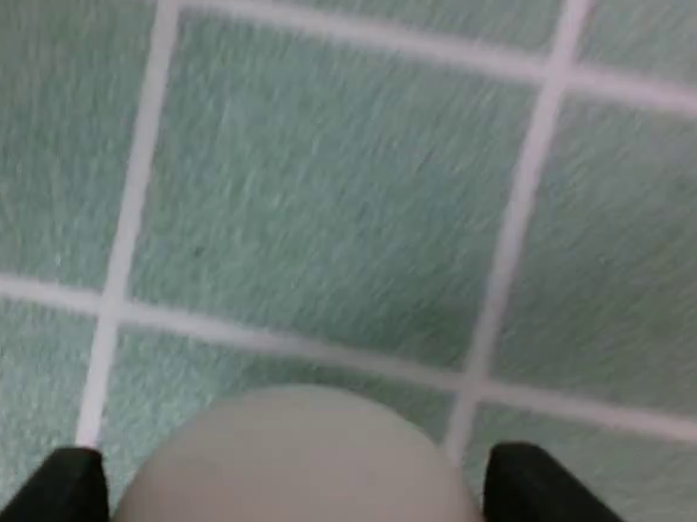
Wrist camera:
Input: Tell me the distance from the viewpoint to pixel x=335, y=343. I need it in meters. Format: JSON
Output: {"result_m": 0.140}
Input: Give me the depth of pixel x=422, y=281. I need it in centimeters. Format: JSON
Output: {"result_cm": 13.9}
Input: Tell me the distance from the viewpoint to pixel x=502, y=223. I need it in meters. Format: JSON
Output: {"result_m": 0.138}
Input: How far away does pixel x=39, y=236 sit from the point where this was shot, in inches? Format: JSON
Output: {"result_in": 5.3}
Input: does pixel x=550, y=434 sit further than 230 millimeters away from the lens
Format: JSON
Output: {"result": false}
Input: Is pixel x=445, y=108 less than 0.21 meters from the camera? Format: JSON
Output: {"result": true}
